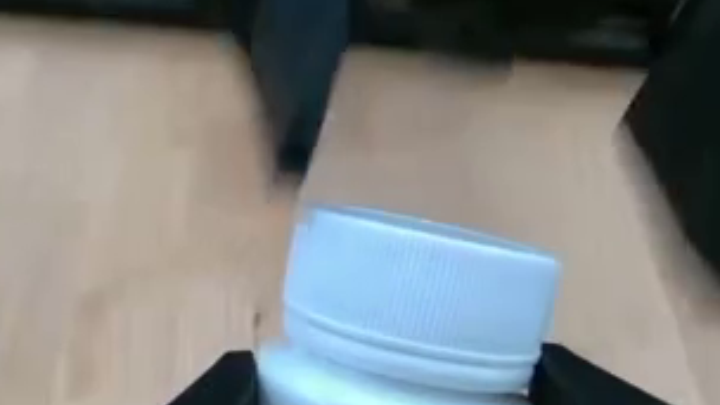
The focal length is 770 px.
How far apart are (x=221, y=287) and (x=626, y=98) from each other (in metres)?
0.277

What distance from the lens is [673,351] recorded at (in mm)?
360

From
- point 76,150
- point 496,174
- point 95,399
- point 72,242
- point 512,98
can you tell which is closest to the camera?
point 95,399

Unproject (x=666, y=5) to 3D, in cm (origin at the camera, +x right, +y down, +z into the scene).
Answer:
(6.0, -3.8, 15.5)

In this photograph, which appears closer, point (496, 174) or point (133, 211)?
point (133, 211)

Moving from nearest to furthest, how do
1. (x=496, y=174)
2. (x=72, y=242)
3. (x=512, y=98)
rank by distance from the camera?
1. (x=72, y=242)
2. (x=496, y=174)
3. (x=512, y=98)

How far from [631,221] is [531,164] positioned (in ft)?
0.194

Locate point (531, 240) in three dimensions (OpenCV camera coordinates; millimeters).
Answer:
(85, 19, 389)

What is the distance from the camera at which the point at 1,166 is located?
0.364m

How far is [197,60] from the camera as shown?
1.419ft

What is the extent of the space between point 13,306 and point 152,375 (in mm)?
69

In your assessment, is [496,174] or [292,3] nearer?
[292,3]

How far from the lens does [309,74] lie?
0.088 meters

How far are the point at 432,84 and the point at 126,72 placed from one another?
0.173 meters

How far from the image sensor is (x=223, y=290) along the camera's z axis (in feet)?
1.117

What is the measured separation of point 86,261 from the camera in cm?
33.8

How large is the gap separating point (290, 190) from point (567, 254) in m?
0.141

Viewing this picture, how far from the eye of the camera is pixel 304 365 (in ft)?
0.292

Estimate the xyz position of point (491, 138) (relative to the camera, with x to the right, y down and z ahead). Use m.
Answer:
(0.072, -0.035, 0.431)

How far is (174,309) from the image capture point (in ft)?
1.082

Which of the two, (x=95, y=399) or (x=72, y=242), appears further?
(x=72, y=242)

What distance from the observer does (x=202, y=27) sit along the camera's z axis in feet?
1.475

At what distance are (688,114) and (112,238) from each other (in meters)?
0.283
